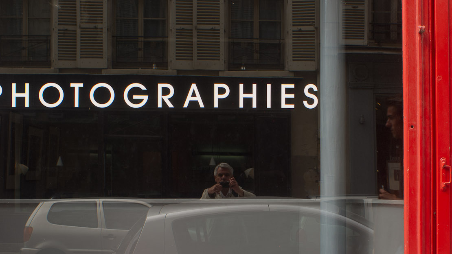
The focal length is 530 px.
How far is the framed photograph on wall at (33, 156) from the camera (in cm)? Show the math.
Opposite edges: (35, 127), (30, 180)
Actual size ≈ 36.7 cm
Apparent size = √((35 − 30)² + (180 − 127)²) = 53 px
Distance from the camera = focal length × actual size / apparent size = 530 × 36.7 / 53 = 367.0 cm
